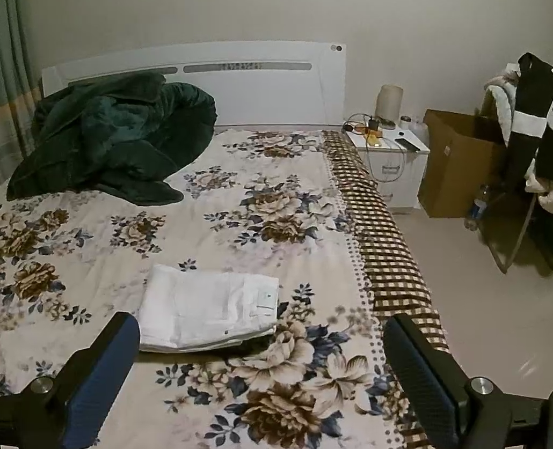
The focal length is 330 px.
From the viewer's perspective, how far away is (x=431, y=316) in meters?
0.72

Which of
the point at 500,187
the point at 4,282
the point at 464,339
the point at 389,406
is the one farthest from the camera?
the point at 500,187

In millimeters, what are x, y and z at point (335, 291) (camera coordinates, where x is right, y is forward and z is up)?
(143, 778, -160)

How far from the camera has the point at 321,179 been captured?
1221mm

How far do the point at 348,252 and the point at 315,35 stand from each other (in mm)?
1206

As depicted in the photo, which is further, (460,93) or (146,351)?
(460,93)

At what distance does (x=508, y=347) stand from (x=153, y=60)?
2.19 metres

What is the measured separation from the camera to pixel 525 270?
148.0cm

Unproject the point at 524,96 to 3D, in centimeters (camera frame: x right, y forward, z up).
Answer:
(121.7, 117.6, 61.7)

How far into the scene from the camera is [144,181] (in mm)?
1100

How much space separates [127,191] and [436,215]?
1.67 meters

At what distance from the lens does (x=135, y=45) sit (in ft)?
4.67

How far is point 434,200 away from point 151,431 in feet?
5.92

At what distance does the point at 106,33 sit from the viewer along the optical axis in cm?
135.6

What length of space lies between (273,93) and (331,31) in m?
0.46

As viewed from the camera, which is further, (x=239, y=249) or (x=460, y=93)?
(x=460, y=93)

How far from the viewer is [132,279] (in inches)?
30.94

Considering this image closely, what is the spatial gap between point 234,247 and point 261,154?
23.46 inches

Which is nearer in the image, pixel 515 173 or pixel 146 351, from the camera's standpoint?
pixel 146 351

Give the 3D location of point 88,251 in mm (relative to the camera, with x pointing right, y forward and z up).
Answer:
(-551, 855, -80)

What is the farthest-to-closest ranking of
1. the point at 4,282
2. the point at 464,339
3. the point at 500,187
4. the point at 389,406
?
the point at 500,187 → the point at 464,339 → the point at 4,282 → the point at 389,406

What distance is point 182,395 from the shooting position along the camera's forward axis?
0.56 meters

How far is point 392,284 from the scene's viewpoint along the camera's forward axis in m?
0.79
